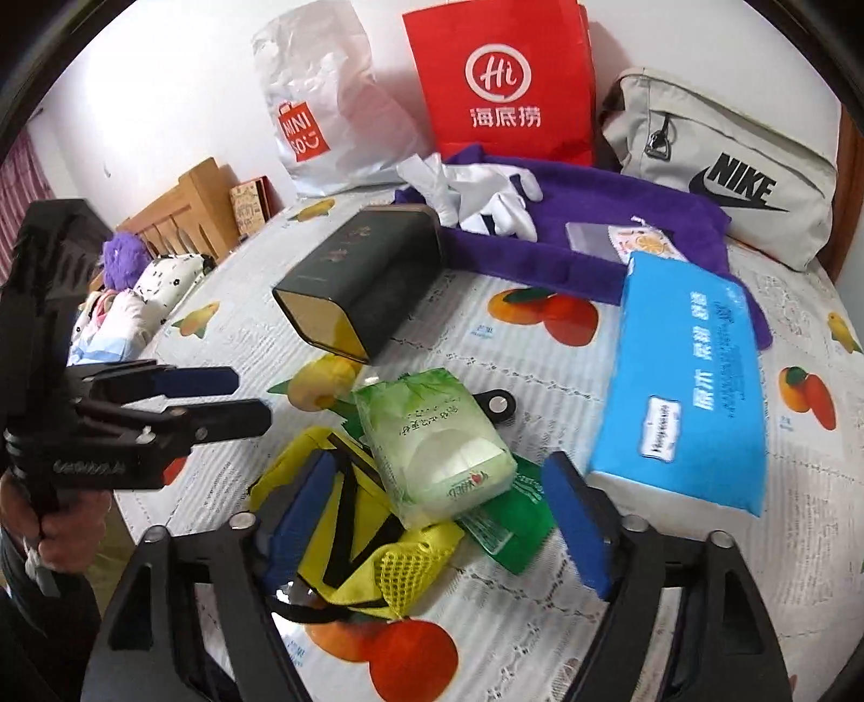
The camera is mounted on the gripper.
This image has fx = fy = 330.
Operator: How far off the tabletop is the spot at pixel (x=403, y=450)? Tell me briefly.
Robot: Relative to the tabletop, the height of the spot at pixel (x=403, y=450) is 49 millimetres.
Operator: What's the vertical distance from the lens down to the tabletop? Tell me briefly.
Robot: The camera is 171 millimetres above the tabletop.
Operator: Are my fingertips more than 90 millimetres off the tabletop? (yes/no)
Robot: No
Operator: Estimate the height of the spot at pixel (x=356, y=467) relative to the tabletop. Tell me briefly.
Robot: Measured up from the tabletop, the spot at pixel (x=356, y=467) is at 21 millimetres.
